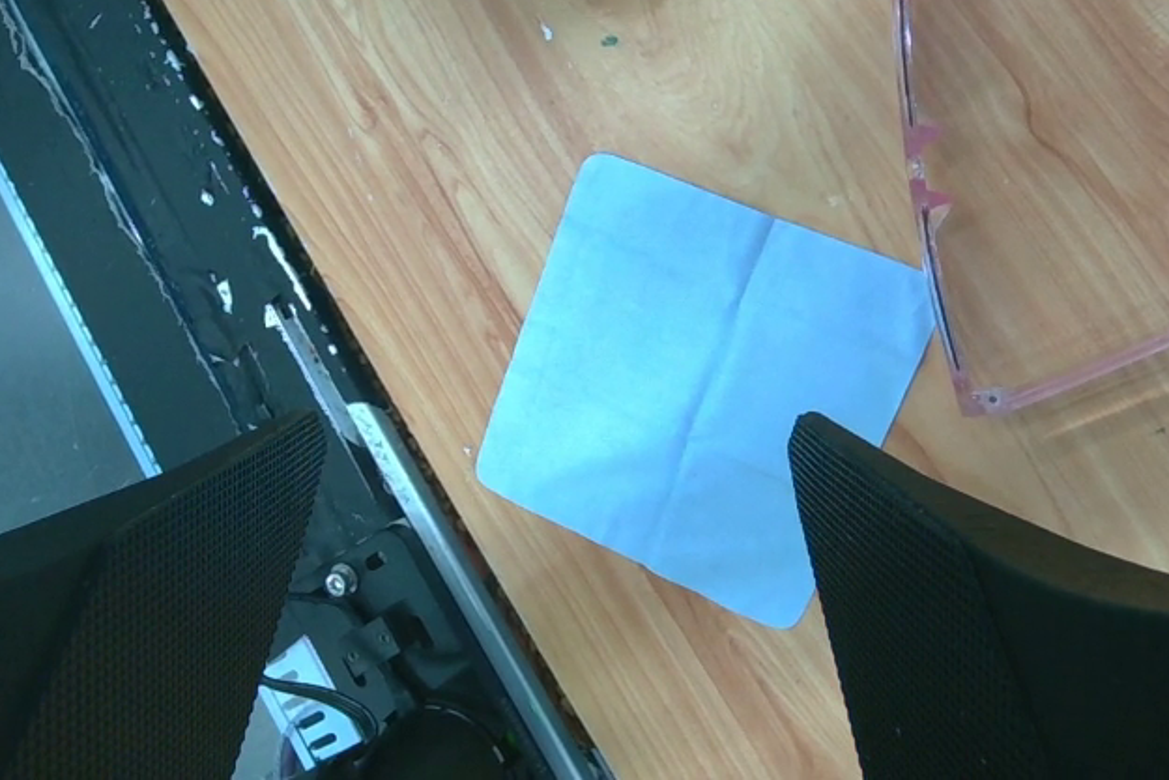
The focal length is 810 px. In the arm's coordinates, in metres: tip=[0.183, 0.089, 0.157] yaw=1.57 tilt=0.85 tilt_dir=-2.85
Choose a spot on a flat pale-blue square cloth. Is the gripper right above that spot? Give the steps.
Flat pale-blue square cloth: at (698, 408)
Spot straight below the gripper: (696, 357)
Error right in the picture ≈ 0.001 m
Error up in the picture ≈ -0.018 m
Picture right, in the arm's axes = (cos(yaw), sin(yaw)) = (cos(1.57), sin(1.57)) = (0.001, 1.000)
Picture up, in the arm's axes = (-sin(yaw), cos(yaw)) = (-1.000, 0.001)
Move = error right × picture right + error up × picture up = 0.001 × (0.001, 1.000) + (-0.018) × (-1.000, 0.001) = (0.018, 0.001) m
Target = tip + move = (0.183, 0.089) + (0.018, 0.001) = (0.201, 0.090) m
Length of the move = √(0.018² + 0.001²) = 0.018 m
Lined up (within 0.02 m)? 0.018 < 0.02, so yes
